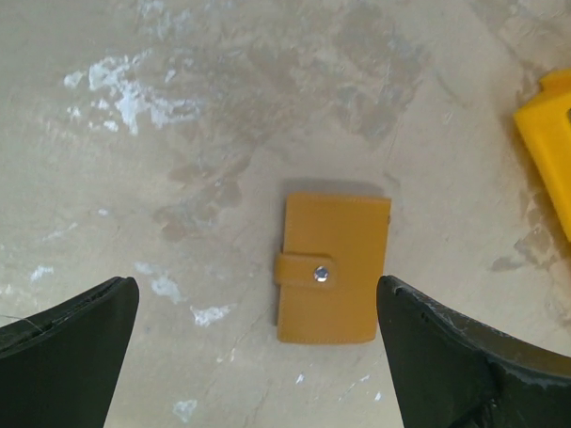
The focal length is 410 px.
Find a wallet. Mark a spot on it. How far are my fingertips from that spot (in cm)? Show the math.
Where the fingertips would meet: pixel (254, 286), depth ≈ 14.8 cm
Wallet: pixel (329, 260), depth ≈ 27.0 cm
Ahead = object depth − fingertip depth = 27.0 − 14.8 = 12.2 cm
Right of the fingertips ≈ 4.3 cm
Down from the fingertips ≈ 0.3 cm
Total distance = √(ahead² + right² + down²) = √(12.2² + 4.3² + 0.3²) = 12.9 cm
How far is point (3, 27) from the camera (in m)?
0.221
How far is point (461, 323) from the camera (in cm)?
9.8
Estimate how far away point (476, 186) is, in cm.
31.8
